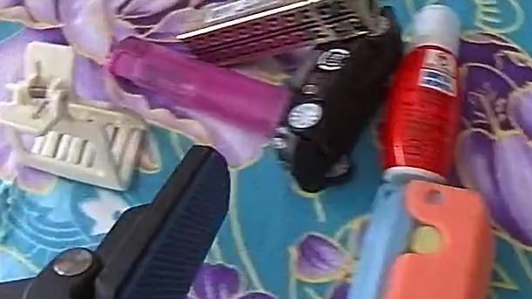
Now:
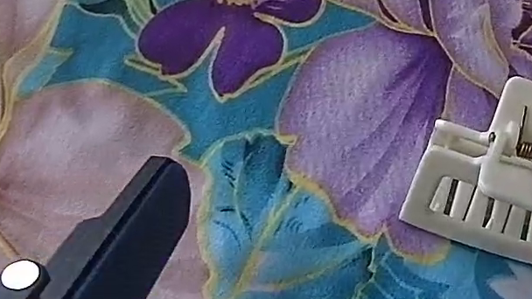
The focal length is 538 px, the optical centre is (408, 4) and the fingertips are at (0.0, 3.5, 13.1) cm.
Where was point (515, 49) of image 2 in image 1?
[118, 22]
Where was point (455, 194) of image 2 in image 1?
[36, 137]
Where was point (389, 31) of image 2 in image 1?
[34, 30]
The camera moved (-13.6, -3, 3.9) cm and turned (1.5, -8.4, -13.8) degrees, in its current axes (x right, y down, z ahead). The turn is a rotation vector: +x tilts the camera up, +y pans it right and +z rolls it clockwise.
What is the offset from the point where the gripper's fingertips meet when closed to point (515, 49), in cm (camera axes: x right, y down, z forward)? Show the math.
In image 1: (118, 22)
Lens distortion: too large to triangulate
Depth ~ 19.6 cm
Right of the camera = (x - centre x) * depth / focal length = (515 - 408) * 19.6 / 538 = 3.9 cm
Down from the camera = (y - centre y) * depth / focal length = (49 - 4) * 19.6 / 538 = 1.6 cm
Offset = (right, down, depth) - fingertips = (3.9, 1.6, 19.6) - (0.0, 3.5, 13.1) = (3.9, -1.9, 6.5) cm
Between the fingers? no
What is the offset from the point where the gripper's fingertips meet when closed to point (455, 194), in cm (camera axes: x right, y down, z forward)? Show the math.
In image 1: (36, 137)
Lens distortion: too large to triangulate
Depth ~ 14.1 cm
Right of the camera ~ 1.3 cm
Down from the camera ~ 5.2 cm
Offset = (right, down, depth) - fingertips = (1.3, 5.2, 14.1) - (0.0, 3.5, 13.1) = (1.3, 1.7, 1.0) cm
Between the fingers? no
